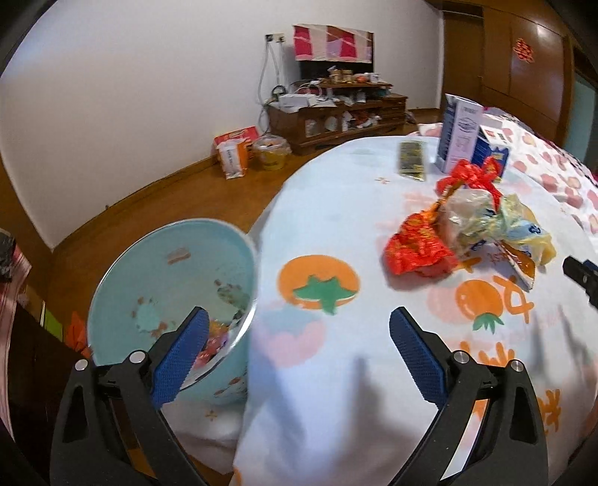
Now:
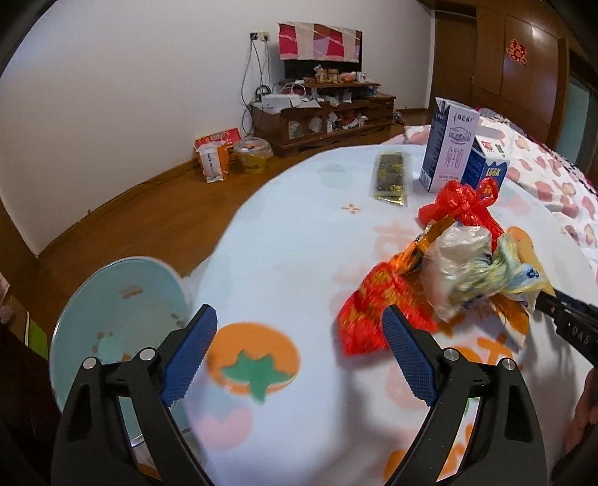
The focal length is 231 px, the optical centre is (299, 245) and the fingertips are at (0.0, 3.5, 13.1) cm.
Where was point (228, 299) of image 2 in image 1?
[292, 240]
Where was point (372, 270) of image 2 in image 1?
[407, 218]
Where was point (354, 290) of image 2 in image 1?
[393, 234]
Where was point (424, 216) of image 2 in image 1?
[441, 187]
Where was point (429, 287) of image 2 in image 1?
[444, 232]
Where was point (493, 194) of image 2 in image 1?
[497, 171]
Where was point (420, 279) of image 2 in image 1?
[439, 227]
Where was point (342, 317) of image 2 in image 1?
[388, 249]
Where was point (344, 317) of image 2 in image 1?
[391, 248]
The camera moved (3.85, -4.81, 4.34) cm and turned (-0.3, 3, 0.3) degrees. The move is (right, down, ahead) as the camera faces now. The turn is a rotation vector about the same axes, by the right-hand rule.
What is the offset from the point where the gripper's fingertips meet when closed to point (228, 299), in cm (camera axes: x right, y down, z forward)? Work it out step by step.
Same point in image 1: (292, 240)
Lens distortion: small
Corrected for the turn = (292, 240) rotated by (0.3, -3, -0.3) degrees = (280, 239)
Shift in y = 239 − 299 = -60 px
Pixels from centre = 239 − 245 = -6 px
Depth = (focal length × move down − pixels from centre × move ahead) / shift = (231 × (-4.81) − (-6) × 4.34) / (-60) = (-1111.11 − (-26.04)) / (-60) = -1085.07 / (-60) = 18.1 cm
Right of the camera ≈ -5.8 cm
Down from the camera ≈ 4.4 cm
Offset = (right, down, depth) − fingertips = (-5.8, 4.4, 18.1) − (0.0, 3.5, 13.1) = (-5.8, 0.9, 5.0) cm
Is that point where the fingertips would close? no
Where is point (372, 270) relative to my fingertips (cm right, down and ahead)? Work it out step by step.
Same point in image 1: (407, 218)
Lens distortion: too large to triangulate
Depth ≈ 17.0 cm
Right of the camera ≈ 5.6 cm
Down from the camera ≈ 1.9 cm
Offset = (right, down, depth) − fingertips = (5.6, 1.9, 17.0) − (0.0, 3.5, 13.1) = (5.6, -1.6, 3.9) cm
Is that point where the fingertips would close? no
